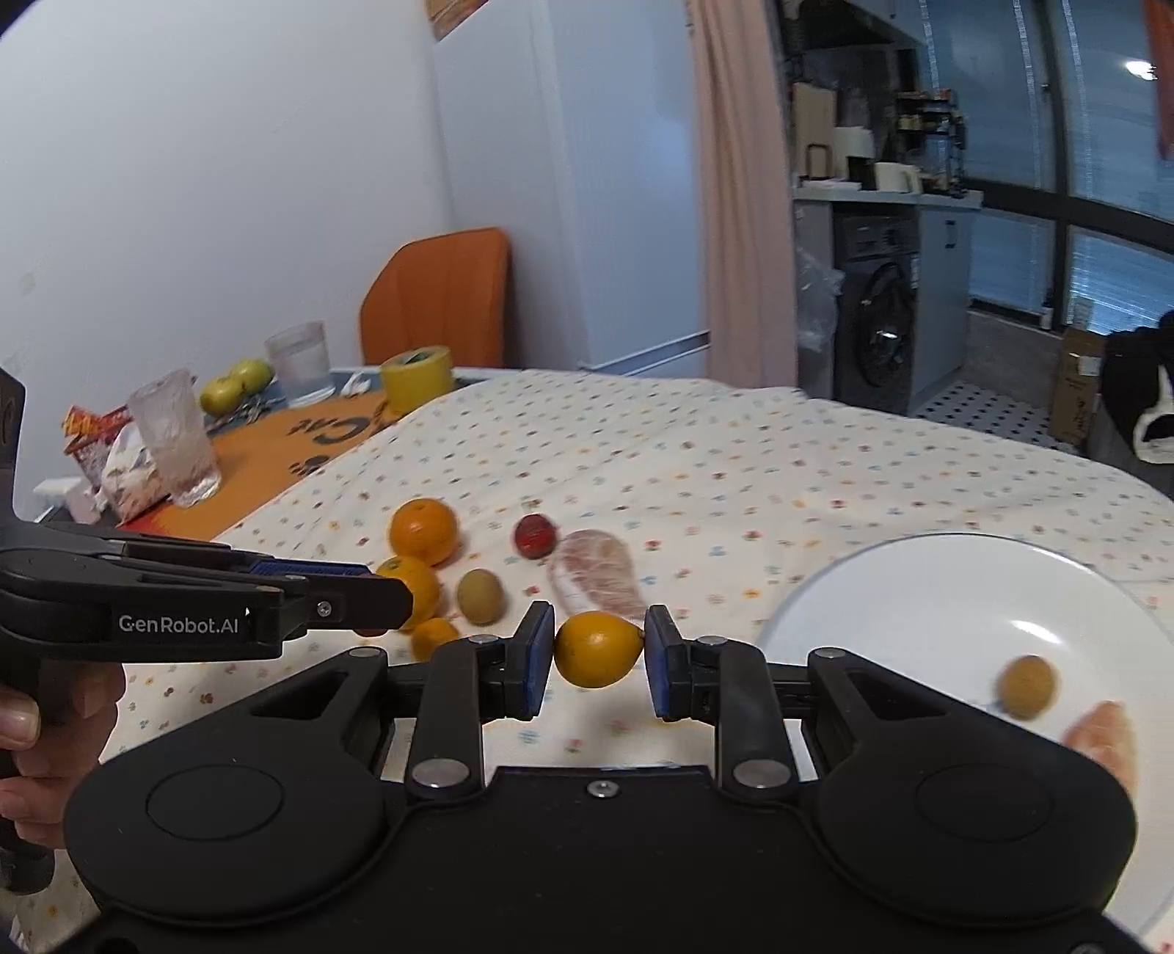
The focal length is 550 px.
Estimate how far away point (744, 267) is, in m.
1.123
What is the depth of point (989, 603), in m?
0.203
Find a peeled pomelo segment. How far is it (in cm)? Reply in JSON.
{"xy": [593, 571], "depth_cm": 27.3}
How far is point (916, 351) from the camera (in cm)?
183.6
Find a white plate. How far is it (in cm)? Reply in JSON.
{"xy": [943, 607], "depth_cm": 20.9}
